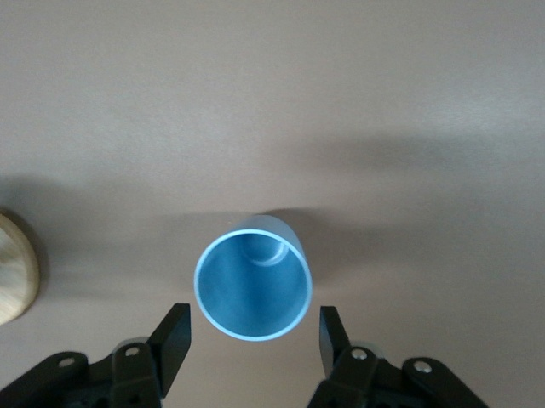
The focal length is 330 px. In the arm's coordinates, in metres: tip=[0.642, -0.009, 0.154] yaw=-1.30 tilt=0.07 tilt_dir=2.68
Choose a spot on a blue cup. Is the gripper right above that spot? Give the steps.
Blue cup: at (252, 272)
Going straight down, the gripper lands at: (272, 248)
Error right in the image ≈ -0.019 m
Error up in the image ≈ -0.020 m
Image right, in the arm's axes = (cos(yaw), sin(yaw)) = (cos(-1.30), sin(-1.30)) = (0.267, -0.964)
Image up, in the arm's axes = (-sin(yaw), cos(yaw)) = (0.964, 0.267)
Move = error right * image right + error up * image up = -0.019 * (0.267, -0.964) + (-0.020) * (0.964, 0.267) = (-0.024, 0.013) m
Target = tip + move = (0.642, -0.009) + (-0.024, 0.013) = (0.618, 0.004) m
Distance to move = sqrt((-0.024)^2 + 0.013^2) = 0.027 m
Lined up (within 0.02 m)? 0.027 >= 0.02, so no
